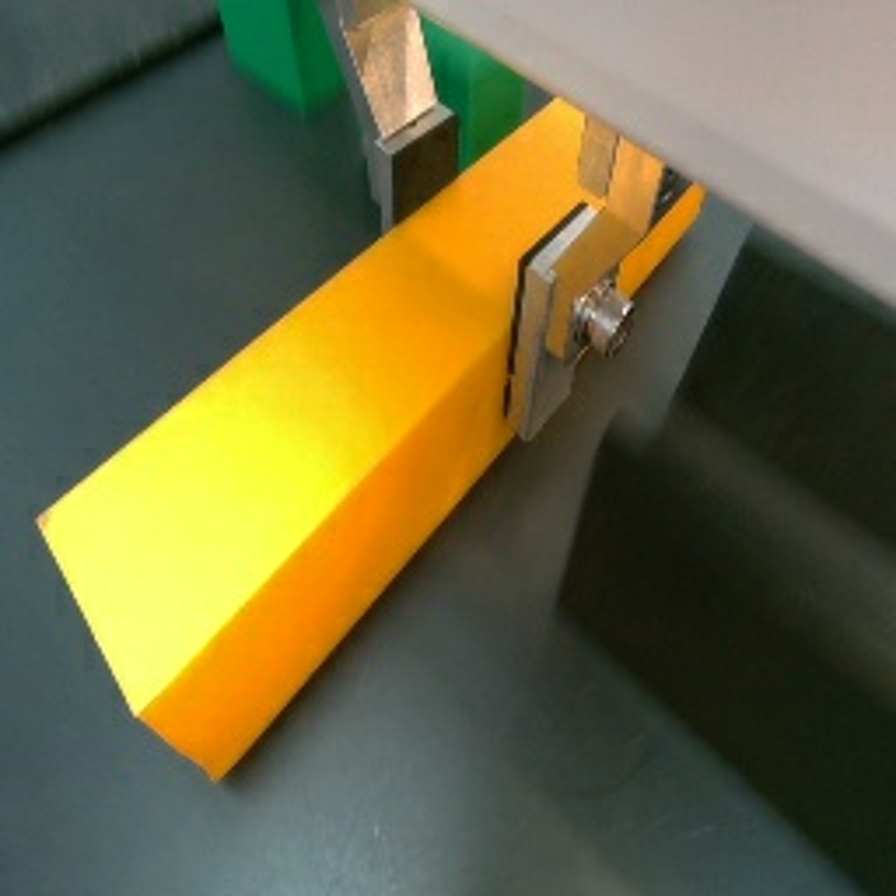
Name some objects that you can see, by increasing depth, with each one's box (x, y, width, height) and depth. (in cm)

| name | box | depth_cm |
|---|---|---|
| green block | [424, 21, 101, 147] | 18.1 |
| green block | [217, 0, 126, 116] | 23.8 |

